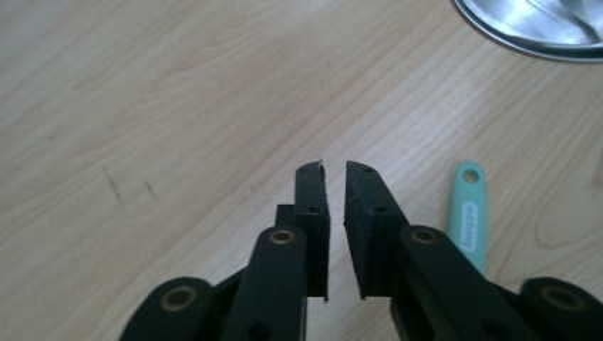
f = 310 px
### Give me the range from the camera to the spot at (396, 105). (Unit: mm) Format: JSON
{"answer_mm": 183}

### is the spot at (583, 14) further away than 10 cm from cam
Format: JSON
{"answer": true}

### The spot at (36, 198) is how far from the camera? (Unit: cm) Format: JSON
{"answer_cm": 21}

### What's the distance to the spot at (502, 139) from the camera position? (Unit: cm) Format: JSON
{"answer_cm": 16}

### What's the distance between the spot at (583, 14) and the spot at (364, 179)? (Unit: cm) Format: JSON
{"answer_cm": 18}

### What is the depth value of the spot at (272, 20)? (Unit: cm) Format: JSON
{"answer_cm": 22}

